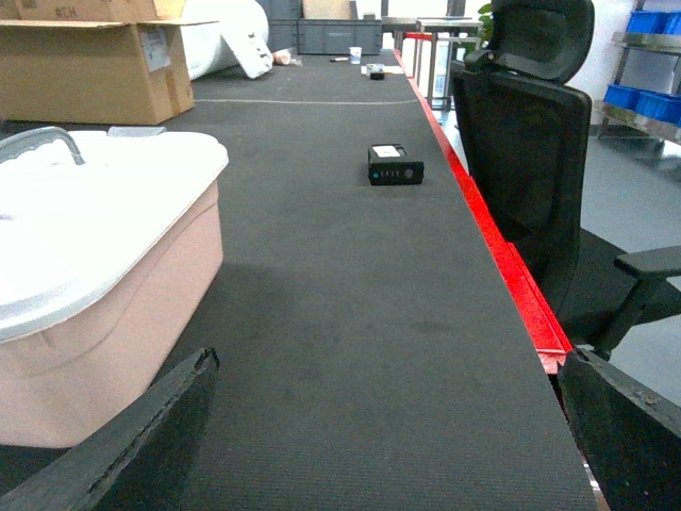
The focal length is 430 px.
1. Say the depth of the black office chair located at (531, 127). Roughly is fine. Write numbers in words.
Eighty-six centimetres
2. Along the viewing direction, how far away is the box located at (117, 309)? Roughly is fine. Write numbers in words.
Twenty-eight centimetres
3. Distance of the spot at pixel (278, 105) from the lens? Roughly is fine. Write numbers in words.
One hundred forty-one centimetres
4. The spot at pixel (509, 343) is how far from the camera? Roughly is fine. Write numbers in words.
Forty-two centimetres
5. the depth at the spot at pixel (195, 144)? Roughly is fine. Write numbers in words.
Forty-five centimetres
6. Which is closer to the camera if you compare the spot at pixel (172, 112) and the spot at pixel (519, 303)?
The spot at pixel (519, 303)
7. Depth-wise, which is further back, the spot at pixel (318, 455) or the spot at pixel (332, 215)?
The spot at pixel (332, 215)
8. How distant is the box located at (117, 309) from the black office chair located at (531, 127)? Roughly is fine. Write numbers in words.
Eighty-four centimetres
